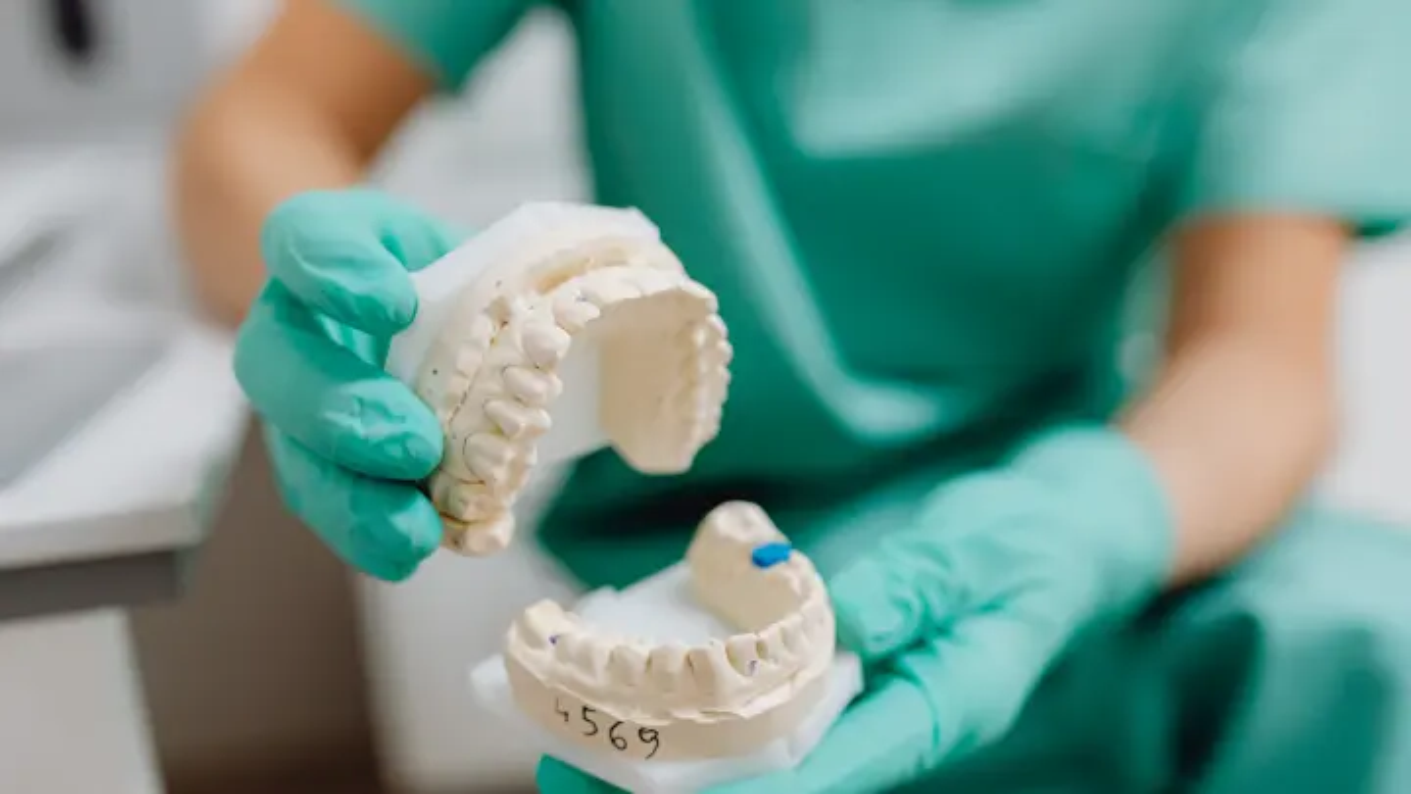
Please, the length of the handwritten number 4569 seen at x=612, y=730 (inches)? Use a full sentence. In real life, the handwritten number 4569 seen at x=612, y=730 is about 0.9 inches long.
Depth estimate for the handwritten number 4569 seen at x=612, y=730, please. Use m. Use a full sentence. The handwritten number 4569 seen at x=612, y=730 has a depth from the camera of 0.464 metres.
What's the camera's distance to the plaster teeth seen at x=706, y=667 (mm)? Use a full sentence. Along the camera's viewing axis, the plaster teeth seen at x=706, y=667 is 458 millimetres out.
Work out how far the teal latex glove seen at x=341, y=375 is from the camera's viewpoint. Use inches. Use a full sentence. From the lens, the teal latex glove seen at x=341, y=375 is about 18.8 inches away.
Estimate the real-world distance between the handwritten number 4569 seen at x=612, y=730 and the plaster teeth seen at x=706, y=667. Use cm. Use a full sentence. The 3D distance between the handwritten number 4569 seen at x=612, y=730 and the plaster teeth seen at x=706, y=667 comes to 2.4 centimetres.
